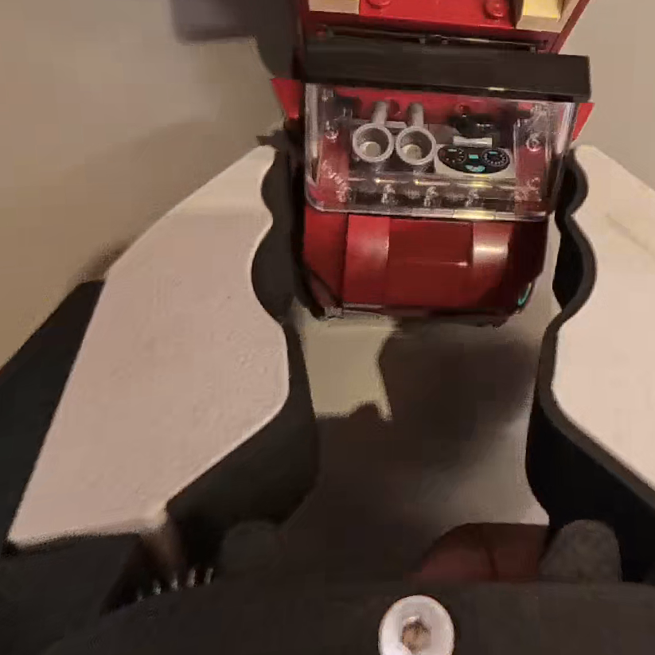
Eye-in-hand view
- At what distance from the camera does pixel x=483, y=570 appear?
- 13.5 cm from the camera.
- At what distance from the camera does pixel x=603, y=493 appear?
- 6.9 cm from the camera.
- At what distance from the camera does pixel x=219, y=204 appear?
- 11.0 cm from the camera.
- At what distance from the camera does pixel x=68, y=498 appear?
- 7.4 cm from the camera.
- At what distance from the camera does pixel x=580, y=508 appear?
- 7.4 cm from the camera.
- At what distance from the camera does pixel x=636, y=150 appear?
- 15.8 cm from the camera.
